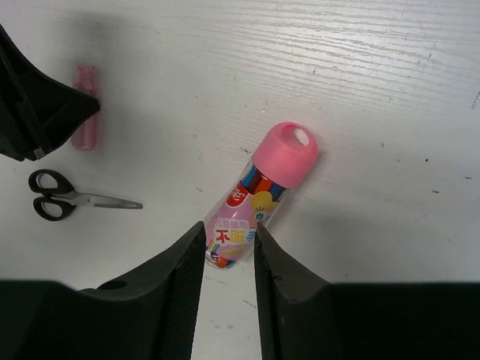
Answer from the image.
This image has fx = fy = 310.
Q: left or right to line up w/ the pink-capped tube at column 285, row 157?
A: Looks like right.
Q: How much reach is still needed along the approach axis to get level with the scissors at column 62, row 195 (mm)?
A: Roughly 145 mm ahead of the tips.
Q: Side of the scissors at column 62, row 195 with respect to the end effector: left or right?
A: For the scissors at column 62, row 195, it's left.
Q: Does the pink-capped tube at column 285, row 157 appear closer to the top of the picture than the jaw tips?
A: Yes.
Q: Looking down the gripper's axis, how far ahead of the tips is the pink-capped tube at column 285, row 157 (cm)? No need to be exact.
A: Something like 8 cm.
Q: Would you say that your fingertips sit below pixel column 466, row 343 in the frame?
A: No.
